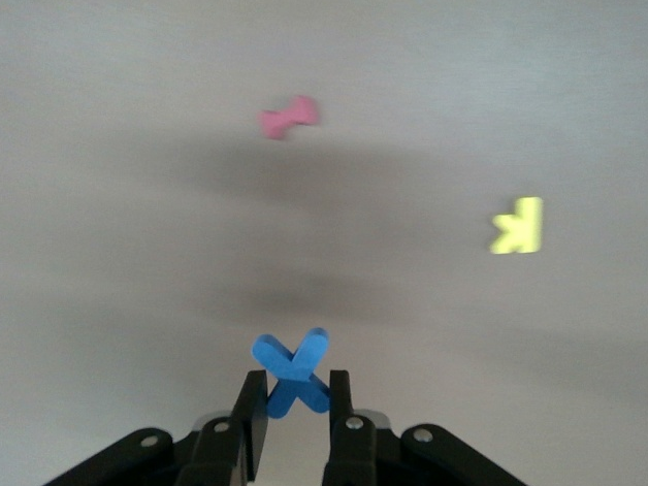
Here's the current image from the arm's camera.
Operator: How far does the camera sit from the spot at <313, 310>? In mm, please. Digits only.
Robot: 267
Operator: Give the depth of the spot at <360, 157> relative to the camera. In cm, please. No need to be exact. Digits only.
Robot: 23
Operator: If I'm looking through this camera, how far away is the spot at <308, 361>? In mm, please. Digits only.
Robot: 145
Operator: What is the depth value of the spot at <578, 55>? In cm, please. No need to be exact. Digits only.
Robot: 20
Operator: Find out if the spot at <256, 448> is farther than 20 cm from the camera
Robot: No
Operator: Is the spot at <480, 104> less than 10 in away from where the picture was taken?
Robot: Yes
